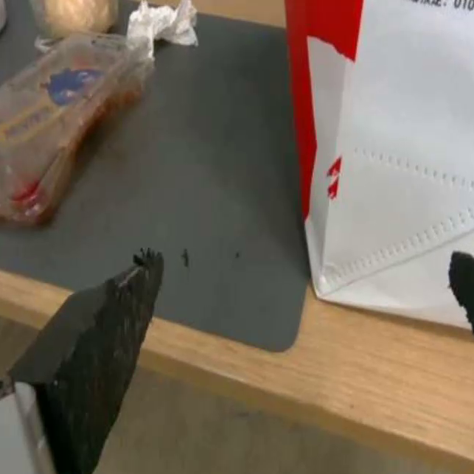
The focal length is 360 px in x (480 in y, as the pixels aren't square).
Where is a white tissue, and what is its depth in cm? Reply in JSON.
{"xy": [164, 23], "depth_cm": 45.2}
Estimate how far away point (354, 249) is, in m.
0.24
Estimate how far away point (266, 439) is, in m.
0.90
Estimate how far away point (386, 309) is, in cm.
25.6
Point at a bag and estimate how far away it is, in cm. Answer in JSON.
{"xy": [466, 126], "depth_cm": 18.3}
